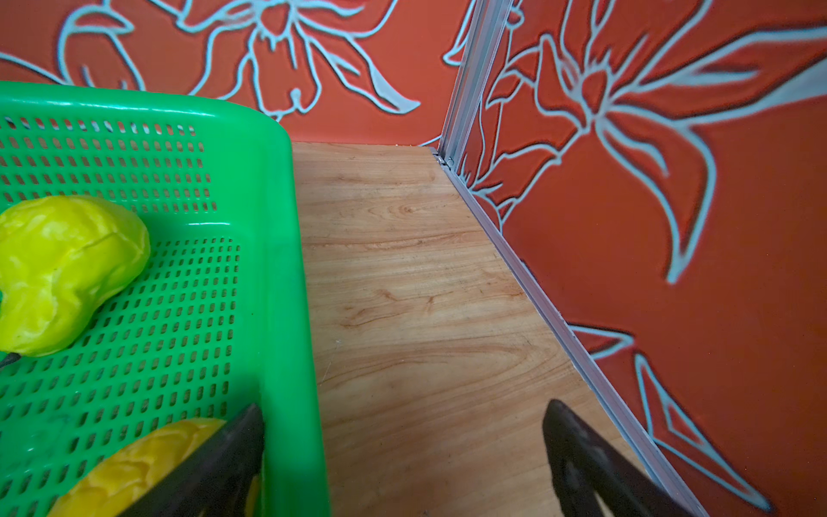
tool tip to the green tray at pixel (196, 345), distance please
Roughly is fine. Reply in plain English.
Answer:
Distance from the fingertips to the green tray at pixel (196, 345): 17 cm.
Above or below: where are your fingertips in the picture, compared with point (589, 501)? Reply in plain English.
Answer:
In the picture, the fingertips are above point (589, 501).
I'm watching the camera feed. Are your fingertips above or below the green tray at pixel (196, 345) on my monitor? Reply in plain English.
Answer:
The fingertips appear below the green tray at pixel (196, 345) in the photo.
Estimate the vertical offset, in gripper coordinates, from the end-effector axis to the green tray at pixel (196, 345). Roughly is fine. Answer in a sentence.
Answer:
Go 5 cm down.
